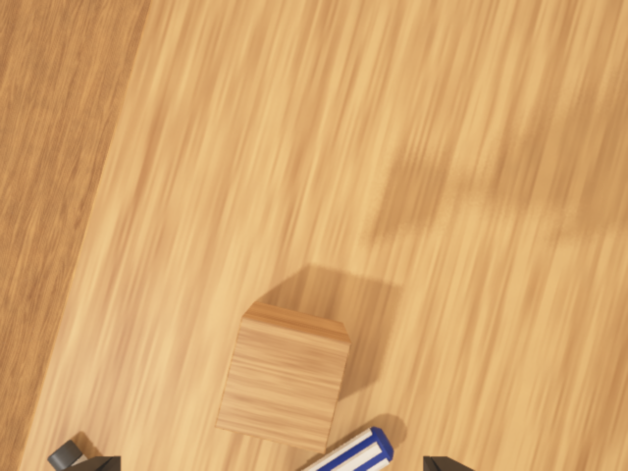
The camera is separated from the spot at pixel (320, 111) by 0.251 m.
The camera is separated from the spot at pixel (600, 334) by 0.253 m.
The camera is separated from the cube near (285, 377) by 0.198 m.
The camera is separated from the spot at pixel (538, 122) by 0.253 m.
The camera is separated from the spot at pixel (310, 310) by 0.250 m.
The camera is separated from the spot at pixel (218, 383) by 0.249 m.
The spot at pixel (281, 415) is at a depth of 0.198 m.
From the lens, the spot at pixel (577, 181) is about 0.253 m away.
